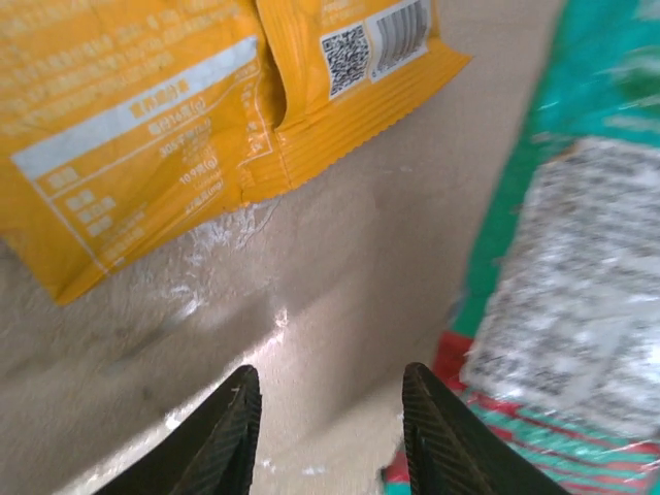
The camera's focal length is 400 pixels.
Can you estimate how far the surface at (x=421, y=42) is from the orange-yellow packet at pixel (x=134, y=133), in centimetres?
9.5 centimetres

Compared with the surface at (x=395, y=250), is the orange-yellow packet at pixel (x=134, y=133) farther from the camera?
no

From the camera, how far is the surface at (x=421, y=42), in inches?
4.9 inches

